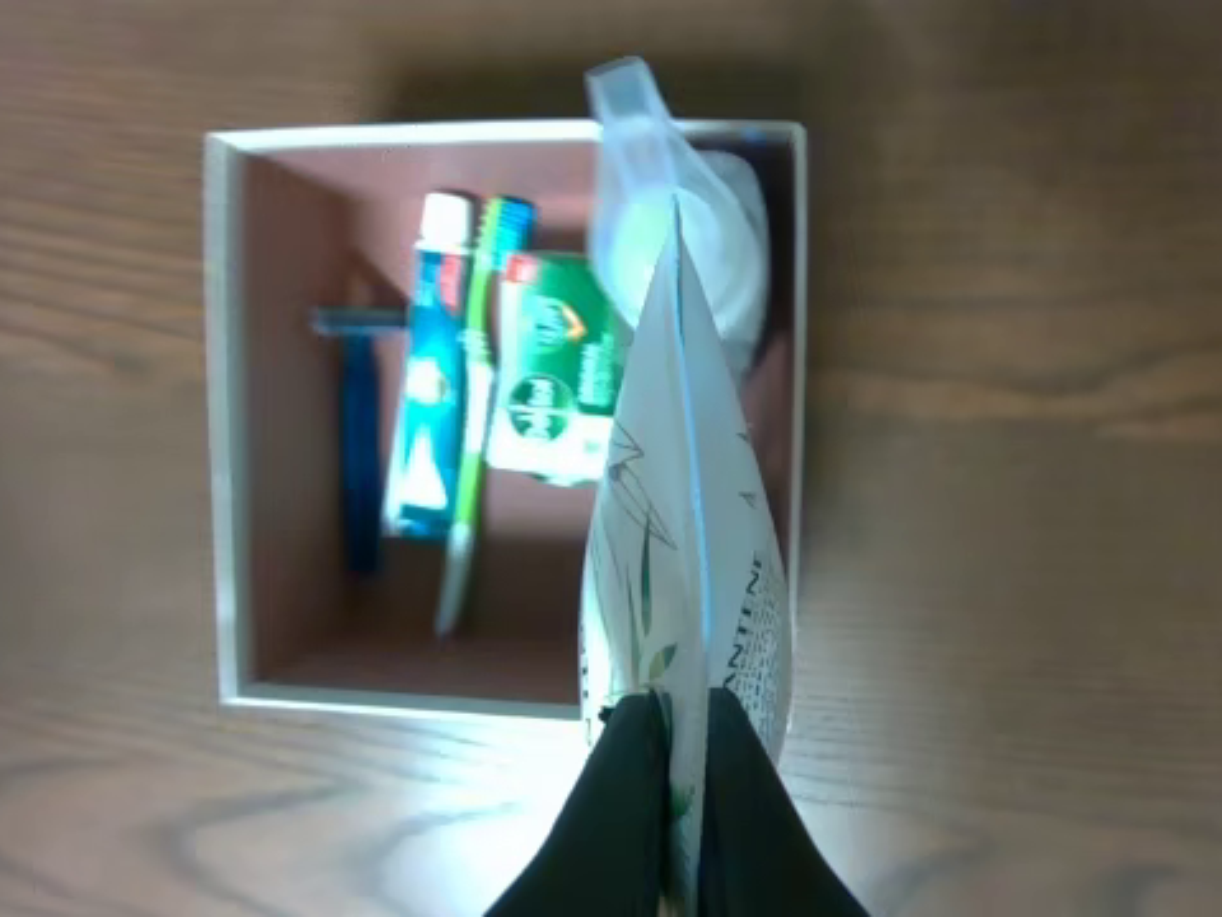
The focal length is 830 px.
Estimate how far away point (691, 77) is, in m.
0.338
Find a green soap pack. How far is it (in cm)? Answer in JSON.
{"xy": [563, 332], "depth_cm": 31.9}
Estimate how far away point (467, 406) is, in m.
0.344
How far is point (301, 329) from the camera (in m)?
0.319
